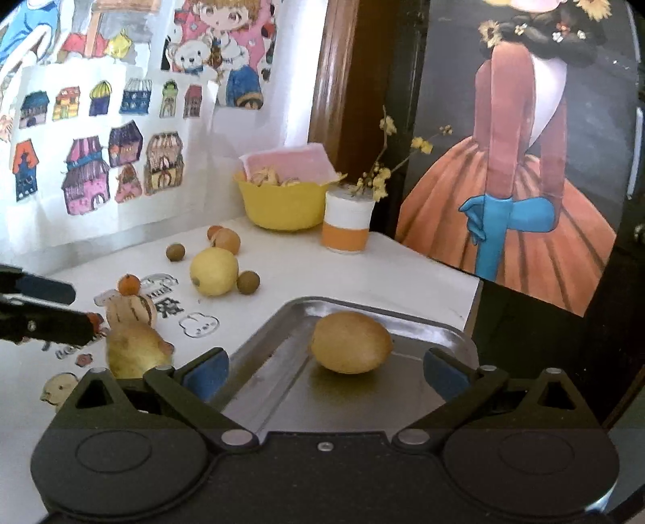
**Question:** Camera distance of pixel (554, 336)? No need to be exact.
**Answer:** 64 centimetres

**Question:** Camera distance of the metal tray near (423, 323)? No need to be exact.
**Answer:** 31 centimetres

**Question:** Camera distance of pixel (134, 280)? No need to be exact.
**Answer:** 30 centimetres

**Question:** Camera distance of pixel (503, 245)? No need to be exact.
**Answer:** 66 centimetres

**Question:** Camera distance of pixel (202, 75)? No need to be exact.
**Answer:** 40 centimetres

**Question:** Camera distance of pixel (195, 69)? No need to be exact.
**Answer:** 39 centimetres

